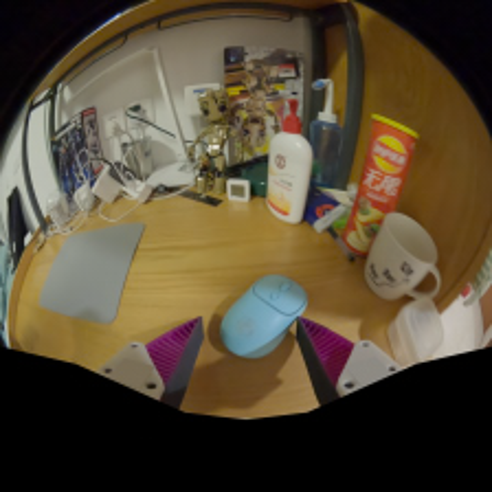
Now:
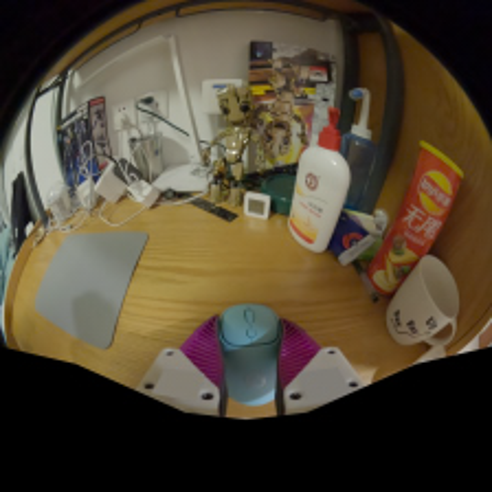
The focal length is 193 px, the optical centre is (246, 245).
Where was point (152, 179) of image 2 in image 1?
[144, 177]
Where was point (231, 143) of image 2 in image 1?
[212, 140]
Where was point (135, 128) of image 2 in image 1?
[125, 134]
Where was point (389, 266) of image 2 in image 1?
[359, 227]
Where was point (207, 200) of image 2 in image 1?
[195, 191]
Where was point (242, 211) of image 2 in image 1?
[226, 197]
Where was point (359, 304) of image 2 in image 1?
[336, 263]
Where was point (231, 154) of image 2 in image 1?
[213, 149]
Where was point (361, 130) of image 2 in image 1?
[326, 116]
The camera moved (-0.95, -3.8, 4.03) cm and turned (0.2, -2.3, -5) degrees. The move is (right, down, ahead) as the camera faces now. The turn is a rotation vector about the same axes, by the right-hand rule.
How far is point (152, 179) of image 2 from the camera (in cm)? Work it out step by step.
Match in image 1: (144, 177)
Lens distortion: too large to triangulate
Depth ≈ 40.7 cm
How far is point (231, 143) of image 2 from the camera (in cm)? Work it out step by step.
Match in image 1: (212, 140)
Lens distortion: too large to triangulate
Depth ≈ 33.3 cm
